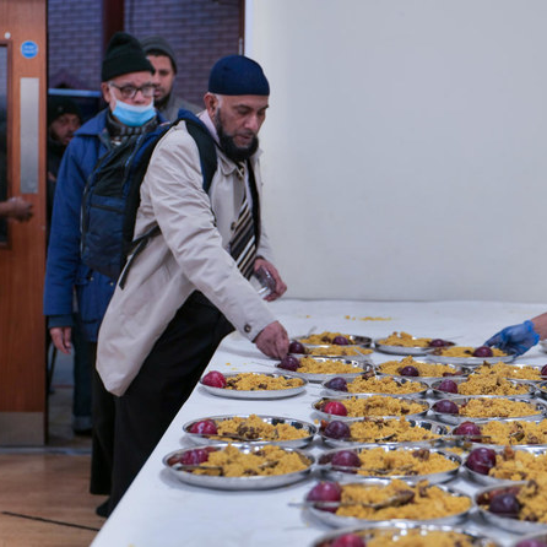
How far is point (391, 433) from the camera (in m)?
1.59
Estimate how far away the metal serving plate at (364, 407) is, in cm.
188.9
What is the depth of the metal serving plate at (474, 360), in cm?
266.8
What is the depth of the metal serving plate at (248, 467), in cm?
137.0
